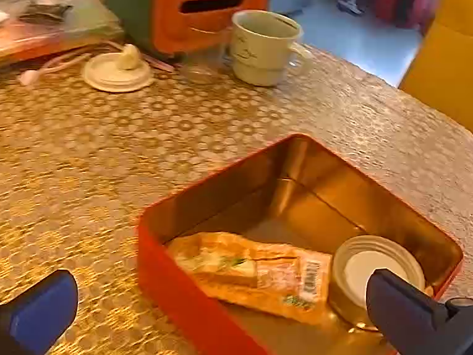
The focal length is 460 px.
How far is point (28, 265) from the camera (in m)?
0.332
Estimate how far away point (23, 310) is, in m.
0.097
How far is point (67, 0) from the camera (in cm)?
57.7
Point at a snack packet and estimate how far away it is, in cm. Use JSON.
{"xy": [270, 277], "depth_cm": 32.4}
